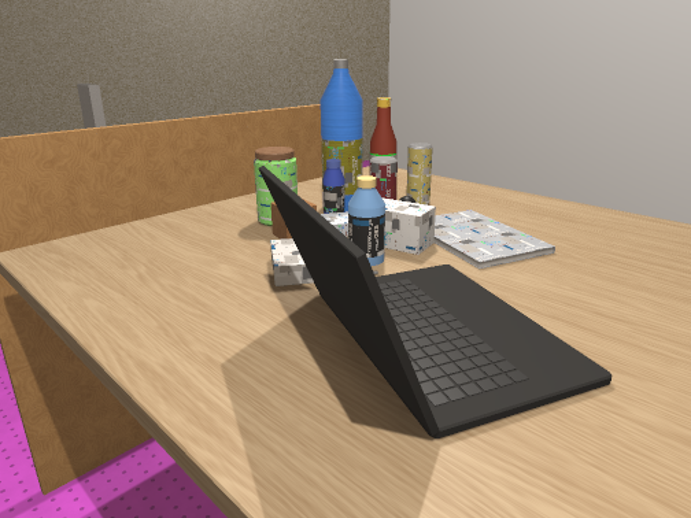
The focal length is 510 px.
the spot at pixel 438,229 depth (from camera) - 96 centimetres
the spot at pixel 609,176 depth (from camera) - 114 centimetres
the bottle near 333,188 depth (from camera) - 103 centimetres
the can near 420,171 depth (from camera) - 111 centimetres
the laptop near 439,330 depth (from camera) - 62 centimetres
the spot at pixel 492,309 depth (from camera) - 67 centimetres
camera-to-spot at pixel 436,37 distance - 135 centimetres
